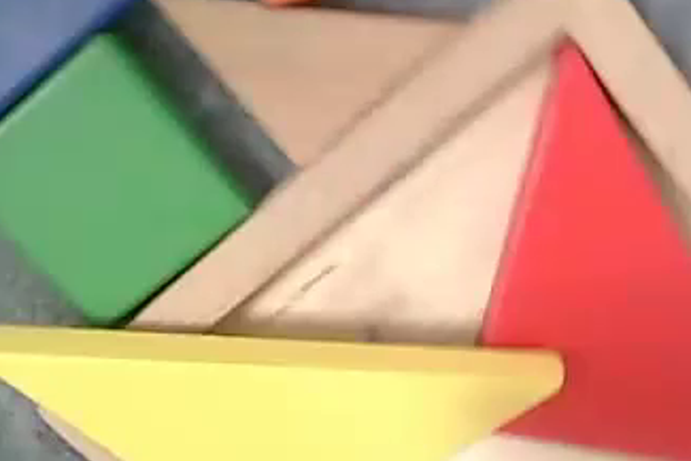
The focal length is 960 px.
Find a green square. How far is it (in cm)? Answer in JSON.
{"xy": [103, 175], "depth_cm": 16.5}
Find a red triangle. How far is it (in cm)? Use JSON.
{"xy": [624, 292], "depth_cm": 17.6}
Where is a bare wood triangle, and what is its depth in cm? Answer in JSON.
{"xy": [285, 69], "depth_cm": 16.4}
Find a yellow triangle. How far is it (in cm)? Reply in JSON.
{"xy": [271, 406], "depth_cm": 17.4}
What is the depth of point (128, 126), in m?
0.162
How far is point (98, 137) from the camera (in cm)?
16.2
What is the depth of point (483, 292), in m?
0.181
